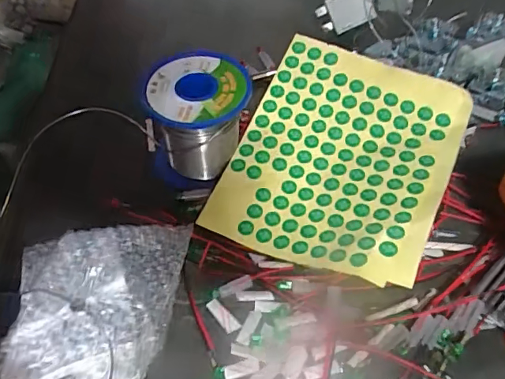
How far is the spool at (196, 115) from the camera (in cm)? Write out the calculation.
Opposite edges: (198, 50), (198, 181)
Physical size ≈ 8.2 cm
Apparent size = 181 - 50 = 131 px
Focal length ≈ 480 px
Distance from the camera = focal length * physical size / apparent size = 480 * 8.2 / 131 = 30.0 cm
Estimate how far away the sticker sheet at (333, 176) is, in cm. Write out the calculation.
Opposite edges: (246, 129), (444, 195)
Physical size ≈ 13.2 cm
Apparent size = sqrt((444 - 246)^2 + (195 - 129)^2) = 209 px
Distance from the camera = focal length * physical size / apparent size = 480 * 13.2 / 209 = 30.3 cm
